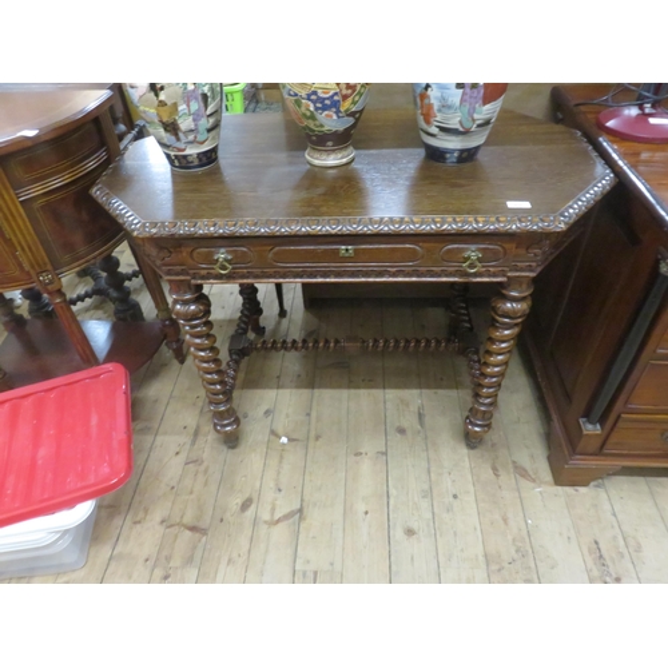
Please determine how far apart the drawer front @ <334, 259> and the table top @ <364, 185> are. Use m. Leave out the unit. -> 0.16
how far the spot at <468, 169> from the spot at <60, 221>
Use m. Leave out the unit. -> 0.92
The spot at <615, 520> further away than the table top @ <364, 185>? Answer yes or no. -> yes
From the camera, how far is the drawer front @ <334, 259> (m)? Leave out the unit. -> 1.43
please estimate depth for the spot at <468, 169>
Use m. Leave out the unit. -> 1.47
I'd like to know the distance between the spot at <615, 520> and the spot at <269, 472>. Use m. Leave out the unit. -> 0.87
